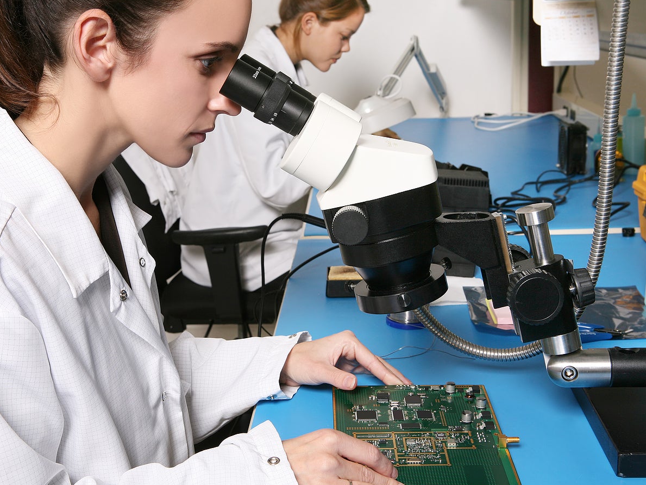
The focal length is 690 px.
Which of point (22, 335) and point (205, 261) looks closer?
point (22, 335)

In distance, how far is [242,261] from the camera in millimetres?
2063

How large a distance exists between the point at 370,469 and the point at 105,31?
584 millimetres

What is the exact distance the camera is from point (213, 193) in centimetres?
220

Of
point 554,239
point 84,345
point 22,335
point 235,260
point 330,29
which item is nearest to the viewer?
point 22,335

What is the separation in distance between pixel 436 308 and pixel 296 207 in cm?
130

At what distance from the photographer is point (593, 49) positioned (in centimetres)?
163

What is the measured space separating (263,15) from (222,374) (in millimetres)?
2452

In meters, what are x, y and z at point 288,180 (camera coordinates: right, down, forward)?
(-0.10, -0.18, 2.05)

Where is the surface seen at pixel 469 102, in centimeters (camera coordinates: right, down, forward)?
(71, -68, 339)

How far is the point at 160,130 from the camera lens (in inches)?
34.0

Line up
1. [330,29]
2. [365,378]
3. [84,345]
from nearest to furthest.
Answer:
[84,345]
[365,378]
[330,29]

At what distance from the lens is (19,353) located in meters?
0.67

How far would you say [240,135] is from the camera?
2063 mm

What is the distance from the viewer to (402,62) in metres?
2.79

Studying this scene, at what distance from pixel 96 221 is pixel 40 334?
0.37 metres

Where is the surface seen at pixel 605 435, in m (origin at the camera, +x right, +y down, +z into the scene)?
(0.33, 0.23, 0.82)

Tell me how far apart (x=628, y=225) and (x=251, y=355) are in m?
1.09

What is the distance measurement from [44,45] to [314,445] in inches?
22.4

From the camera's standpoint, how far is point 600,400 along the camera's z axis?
0.88 metres

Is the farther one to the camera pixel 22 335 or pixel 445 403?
pixel 445 403

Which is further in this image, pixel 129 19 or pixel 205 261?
pixel 205 261

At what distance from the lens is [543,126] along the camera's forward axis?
2989mm
